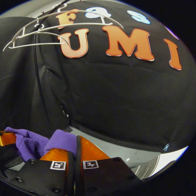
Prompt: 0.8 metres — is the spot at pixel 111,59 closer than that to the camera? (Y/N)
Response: Y.

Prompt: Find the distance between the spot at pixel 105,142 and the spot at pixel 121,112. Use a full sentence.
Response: The distance separating the spot at pixel 105,142 and the spot at pixel 121,112 is roughly 459 millimetres.

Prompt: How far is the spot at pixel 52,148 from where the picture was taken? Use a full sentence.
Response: The spot at pixel 52,148 is at a depth of 87 millimetres.

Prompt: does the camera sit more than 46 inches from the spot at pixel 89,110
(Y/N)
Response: N.

